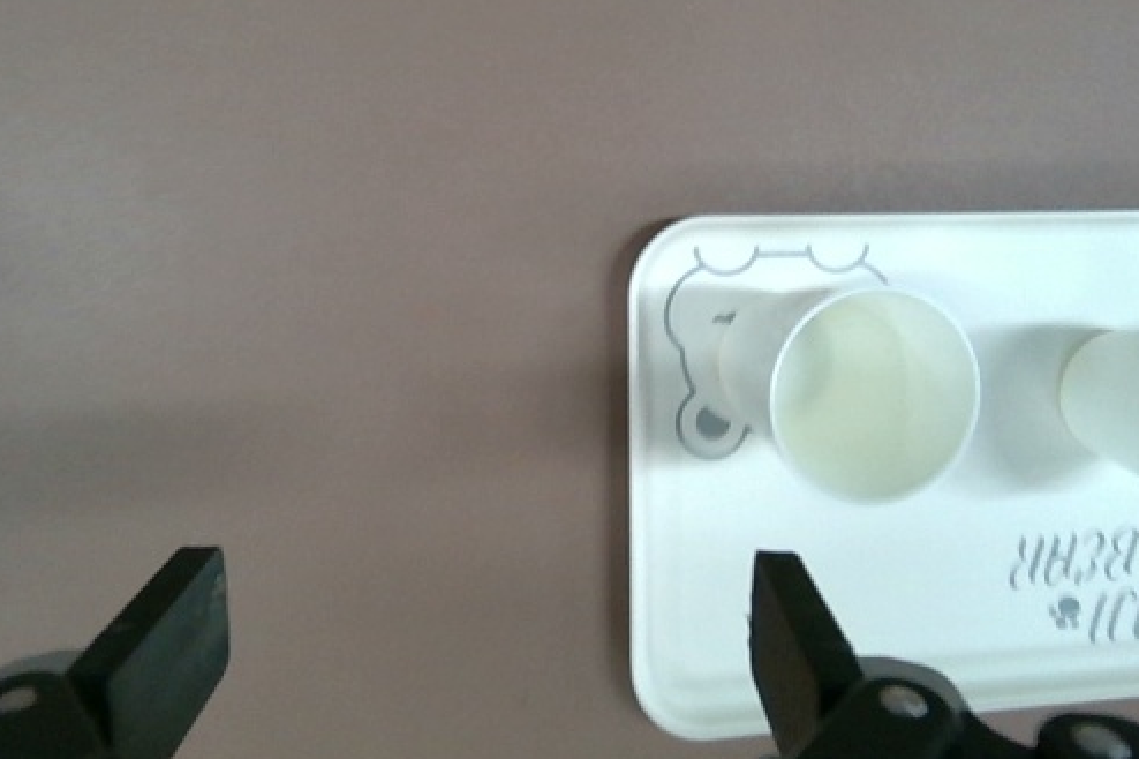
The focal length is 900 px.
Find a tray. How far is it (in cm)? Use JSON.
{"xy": [955, 644], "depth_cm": 40.1}
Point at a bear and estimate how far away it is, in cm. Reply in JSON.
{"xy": [708, 430], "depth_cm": 38.1}
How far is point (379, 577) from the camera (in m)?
0.368
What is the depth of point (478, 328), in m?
0.369
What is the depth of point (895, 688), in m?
0.108
